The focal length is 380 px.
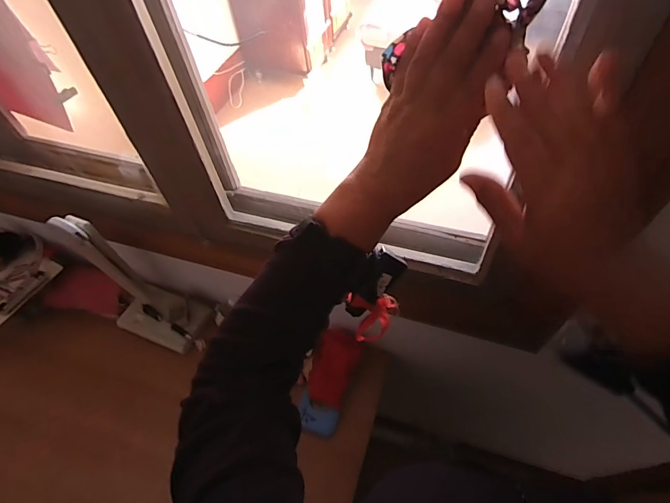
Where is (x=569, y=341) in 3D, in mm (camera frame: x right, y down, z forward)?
(194, 74, 301)

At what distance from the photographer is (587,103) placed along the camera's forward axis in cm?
23.0

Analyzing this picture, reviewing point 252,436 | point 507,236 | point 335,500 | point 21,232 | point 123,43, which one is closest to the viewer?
point 507,236

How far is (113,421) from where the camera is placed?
75.1cm

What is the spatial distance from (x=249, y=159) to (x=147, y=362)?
213.3cm

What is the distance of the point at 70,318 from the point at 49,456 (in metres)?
0.245

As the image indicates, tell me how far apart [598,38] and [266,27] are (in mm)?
2618

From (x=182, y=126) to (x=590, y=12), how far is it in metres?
0.413

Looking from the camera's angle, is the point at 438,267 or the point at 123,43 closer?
the point at 123,43

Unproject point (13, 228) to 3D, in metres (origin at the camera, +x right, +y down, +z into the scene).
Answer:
(-0.675, -0.048, 0.877)

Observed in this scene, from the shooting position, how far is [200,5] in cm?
233.7

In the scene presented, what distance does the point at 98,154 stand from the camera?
2.334 feet

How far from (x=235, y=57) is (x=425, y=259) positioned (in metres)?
2.550

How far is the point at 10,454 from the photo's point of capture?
71.3 cm

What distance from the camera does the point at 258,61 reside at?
8.610 feet

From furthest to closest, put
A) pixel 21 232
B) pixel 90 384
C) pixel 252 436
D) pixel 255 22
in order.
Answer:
pixel 255 22 > pixel 21 232 > pixel 90 384 > pixel 252 436

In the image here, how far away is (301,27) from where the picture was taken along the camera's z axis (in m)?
2.398

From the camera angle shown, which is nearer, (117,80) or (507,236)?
(507,236)

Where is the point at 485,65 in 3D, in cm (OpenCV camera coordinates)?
(10.9, -13.4, 26.8)

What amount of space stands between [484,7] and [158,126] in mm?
384

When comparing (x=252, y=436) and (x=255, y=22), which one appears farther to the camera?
(x=255, y=22)

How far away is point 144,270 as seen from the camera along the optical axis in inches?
29.75

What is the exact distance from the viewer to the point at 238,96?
101.42 inches
